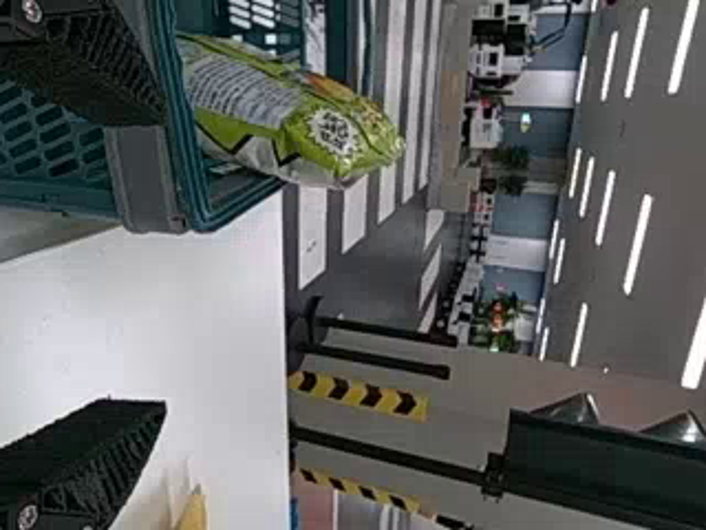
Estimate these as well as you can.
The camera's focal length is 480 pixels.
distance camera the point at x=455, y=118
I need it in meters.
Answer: From where the picture was taken, the point at x=455, y=118 is about 7.136 meters away.
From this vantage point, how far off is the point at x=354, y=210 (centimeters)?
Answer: Along the camera's viewing axis, the point at x=354, y=210 is 353.6 centimeters out.
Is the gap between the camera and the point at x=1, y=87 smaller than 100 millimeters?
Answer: no
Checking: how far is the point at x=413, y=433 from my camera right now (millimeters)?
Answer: The z-distance from the camera to the point at x=413, y=433 is 2617 millimeters.
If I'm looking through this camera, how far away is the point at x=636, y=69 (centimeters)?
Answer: The camera sees the point at x=636, y=69 at a depth of 727.6 centimeters.
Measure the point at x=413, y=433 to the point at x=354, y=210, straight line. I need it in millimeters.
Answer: distance from the point at x=413, y=433 to the point at x=354, y=210 is roughly 1641 millimeters
